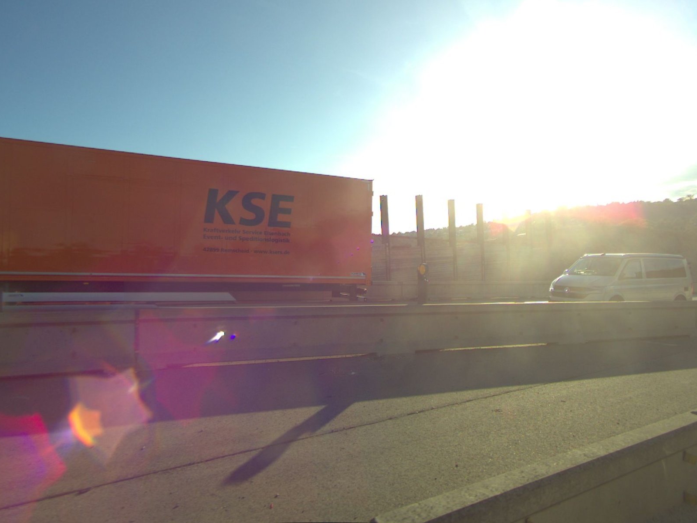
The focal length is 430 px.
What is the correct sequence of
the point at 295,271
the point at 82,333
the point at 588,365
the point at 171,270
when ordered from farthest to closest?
the point at 295,271
the point at 171,270
the point at 588,365
the point at 82,333

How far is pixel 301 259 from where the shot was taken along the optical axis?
12.3 meters

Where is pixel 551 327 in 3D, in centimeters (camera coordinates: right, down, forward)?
(406, 126, 878)

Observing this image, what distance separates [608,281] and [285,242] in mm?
9712

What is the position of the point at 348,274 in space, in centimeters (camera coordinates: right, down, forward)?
(-2, 37, 1291)

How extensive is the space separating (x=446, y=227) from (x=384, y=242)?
18.5m

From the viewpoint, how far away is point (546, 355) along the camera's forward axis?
24.0 feet

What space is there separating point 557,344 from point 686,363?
1916 millimetres

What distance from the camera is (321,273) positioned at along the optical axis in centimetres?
1254

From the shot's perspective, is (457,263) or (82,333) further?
(457,263)

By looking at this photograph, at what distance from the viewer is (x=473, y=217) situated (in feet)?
107

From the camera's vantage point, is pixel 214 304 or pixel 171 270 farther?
pixel 171 270

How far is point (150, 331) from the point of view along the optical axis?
19.1 feet

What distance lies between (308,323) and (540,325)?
4.83 metres

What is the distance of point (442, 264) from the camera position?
3022 centimetres

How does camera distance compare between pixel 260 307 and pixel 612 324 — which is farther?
pixel 612 324

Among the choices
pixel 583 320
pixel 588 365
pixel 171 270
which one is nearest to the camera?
pixel 588 365

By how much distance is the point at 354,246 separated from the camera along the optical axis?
12984mm

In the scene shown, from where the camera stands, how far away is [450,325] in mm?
7834

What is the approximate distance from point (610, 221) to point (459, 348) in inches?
1686

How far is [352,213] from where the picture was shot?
13.0m

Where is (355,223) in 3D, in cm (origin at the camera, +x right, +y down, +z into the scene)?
(19, -109, 1301)

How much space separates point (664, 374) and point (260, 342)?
5843 mm
